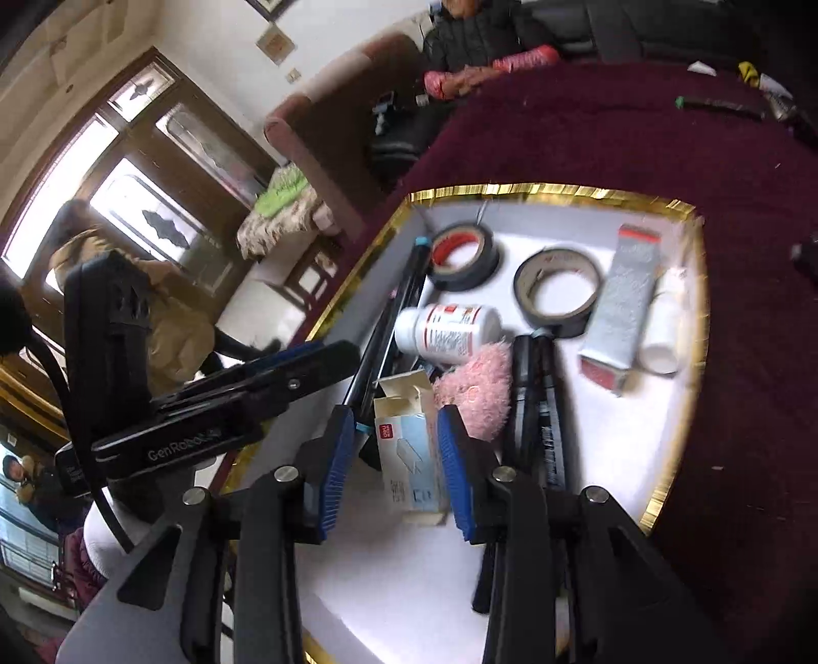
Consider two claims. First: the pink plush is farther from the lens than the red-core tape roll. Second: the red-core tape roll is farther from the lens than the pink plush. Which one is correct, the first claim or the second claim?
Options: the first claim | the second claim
the second claim
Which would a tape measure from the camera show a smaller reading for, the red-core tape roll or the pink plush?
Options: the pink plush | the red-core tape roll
the pink plush
